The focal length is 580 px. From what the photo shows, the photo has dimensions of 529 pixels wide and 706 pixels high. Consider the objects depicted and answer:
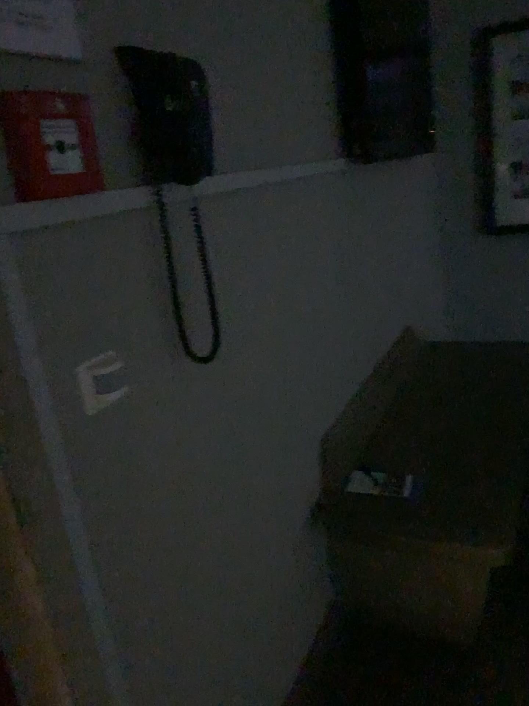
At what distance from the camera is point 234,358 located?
1.35 m

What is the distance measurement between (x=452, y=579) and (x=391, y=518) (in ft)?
1.09

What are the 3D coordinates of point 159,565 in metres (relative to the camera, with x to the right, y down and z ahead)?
(-0.19, 0.41, 1.10)

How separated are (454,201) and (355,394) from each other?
1839 mm

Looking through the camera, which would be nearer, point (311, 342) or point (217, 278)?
point (217, 278)

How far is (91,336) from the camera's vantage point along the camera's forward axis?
0.91 meters

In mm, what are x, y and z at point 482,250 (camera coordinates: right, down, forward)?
(1336, -575, 3570)

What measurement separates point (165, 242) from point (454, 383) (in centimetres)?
177

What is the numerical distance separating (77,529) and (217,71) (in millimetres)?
998

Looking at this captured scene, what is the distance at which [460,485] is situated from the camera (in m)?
1.72

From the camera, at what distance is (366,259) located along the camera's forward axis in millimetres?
2463

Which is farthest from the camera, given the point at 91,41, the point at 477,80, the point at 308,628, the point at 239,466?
the point at 477,80

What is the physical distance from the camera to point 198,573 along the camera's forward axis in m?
1.21

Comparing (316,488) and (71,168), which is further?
(316,488)

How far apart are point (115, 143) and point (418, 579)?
1481 mm

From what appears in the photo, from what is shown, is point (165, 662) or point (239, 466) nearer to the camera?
point (165, 662)

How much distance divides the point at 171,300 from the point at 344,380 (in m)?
1.20

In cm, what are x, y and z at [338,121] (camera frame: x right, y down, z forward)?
(27, -78, 205)

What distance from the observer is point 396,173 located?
302 cm

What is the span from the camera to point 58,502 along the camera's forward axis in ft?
2.61

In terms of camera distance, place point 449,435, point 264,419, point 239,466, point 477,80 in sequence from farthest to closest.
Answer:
point 477,80 → point 449,435 → point 264,419 → point 239,466

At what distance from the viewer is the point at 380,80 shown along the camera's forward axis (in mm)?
2346

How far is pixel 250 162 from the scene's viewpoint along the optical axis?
1454mm
